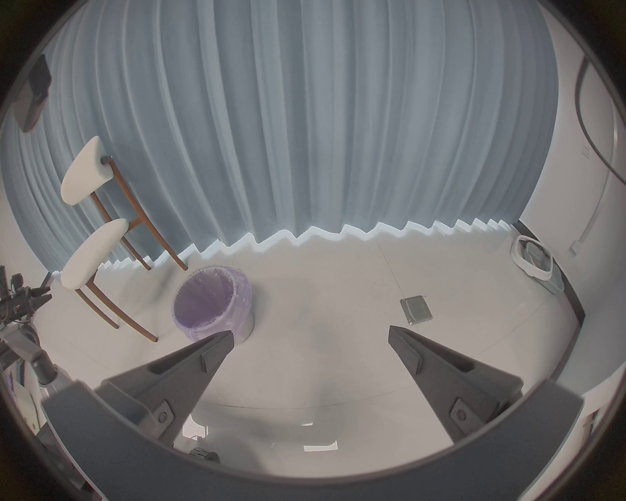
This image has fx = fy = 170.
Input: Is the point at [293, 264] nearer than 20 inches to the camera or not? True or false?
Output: False.
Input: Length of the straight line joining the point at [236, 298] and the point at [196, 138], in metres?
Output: The segment joining the point at [236, 298] and the point at [196, 138] has a length of 0.639 metres.
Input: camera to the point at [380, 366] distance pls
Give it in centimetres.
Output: In camera coordinates, the point at [380, 366] has a depth of 48.0 centimetres.
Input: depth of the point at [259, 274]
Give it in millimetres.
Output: The point at [259, 274] has a depth from the camera of 799 millimetres.
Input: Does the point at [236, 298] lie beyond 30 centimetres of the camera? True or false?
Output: True.
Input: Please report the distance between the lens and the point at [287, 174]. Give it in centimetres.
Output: Relative to the camera, the point at [287, 174] sits at a depth of 68.4 centimetres.
